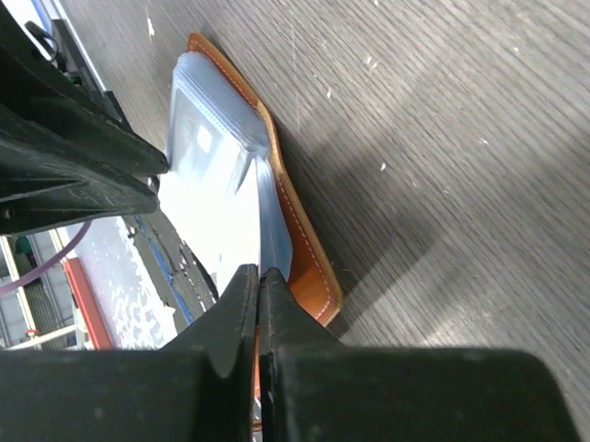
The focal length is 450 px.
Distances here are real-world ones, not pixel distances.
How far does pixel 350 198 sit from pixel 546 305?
0.07 meters

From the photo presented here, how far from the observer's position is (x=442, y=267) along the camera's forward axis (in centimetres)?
14.2

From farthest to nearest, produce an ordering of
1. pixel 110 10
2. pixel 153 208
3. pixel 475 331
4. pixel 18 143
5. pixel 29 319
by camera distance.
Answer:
pixel 29 319 > pixel 110 10 > pixel 153 208 > pixel 18 143 > pixel 475 331

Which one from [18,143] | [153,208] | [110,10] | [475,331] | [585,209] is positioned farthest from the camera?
[110,10]

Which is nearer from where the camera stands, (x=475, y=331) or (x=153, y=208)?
(x=475, y=331)

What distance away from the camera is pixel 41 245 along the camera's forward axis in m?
3.79

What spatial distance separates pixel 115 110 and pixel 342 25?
0.27 m

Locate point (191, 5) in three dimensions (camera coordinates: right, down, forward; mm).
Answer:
(-53, -110, 223)

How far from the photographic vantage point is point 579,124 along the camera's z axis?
10.2 cm

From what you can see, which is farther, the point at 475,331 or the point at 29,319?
the point at 29,319

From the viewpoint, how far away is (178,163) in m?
0.23

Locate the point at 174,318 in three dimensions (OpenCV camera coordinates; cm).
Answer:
(-10.3, 8.3, 37.3)

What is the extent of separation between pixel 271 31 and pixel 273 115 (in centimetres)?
3.4

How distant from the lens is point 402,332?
0.17 metres

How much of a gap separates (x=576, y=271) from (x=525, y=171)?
0.088ft

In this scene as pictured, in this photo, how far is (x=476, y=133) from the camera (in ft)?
0.40

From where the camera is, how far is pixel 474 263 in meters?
0.13

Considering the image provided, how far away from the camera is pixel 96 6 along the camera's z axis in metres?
0.34

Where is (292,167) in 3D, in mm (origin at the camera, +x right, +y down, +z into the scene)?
(-1, -23, 190)

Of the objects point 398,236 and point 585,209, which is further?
point 398,236

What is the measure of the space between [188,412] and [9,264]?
423.1cm

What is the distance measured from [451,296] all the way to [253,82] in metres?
0.12

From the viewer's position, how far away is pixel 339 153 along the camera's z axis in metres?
0.17
